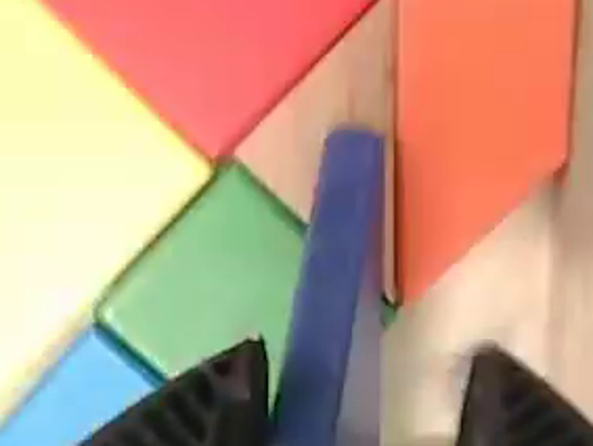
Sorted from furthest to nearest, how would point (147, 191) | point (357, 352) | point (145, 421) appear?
1. point (147, 191)
2. point (357, 352)
3. point (145, 421)

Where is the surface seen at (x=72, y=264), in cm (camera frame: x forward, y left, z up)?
(15.4, 3.6, -0.7)

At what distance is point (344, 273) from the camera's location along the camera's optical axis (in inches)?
5.03

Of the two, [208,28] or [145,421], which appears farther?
[208,28]

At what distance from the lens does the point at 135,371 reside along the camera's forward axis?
6.24 inches

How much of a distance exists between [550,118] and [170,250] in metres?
0.061

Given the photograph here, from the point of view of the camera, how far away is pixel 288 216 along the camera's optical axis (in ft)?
0.481

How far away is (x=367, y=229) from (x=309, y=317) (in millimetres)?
15

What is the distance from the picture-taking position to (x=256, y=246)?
5.85 inches

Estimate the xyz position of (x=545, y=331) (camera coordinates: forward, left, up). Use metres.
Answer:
(0.156, -0.041, -0.018)

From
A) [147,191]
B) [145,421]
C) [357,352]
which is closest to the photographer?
[145,421]

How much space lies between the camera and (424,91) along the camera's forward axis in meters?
0.139

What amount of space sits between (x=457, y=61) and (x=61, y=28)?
0.193ft

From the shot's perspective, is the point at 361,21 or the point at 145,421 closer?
the point at 145,421

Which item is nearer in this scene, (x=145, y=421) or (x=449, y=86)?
(x=145, y=421)

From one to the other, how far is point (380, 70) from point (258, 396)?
52 millimetres

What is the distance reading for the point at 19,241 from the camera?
0.509 ft

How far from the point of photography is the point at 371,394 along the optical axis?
0.453 feet

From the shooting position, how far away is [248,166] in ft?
0.478

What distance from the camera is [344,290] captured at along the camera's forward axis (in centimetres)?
12.6

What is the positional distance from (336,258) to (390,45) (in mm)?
33

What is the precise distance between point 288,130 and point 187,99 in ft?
0.052

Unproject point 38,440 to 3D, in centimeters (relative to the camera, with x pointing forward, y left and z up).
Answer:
(16.6, 4.4, -3.8)
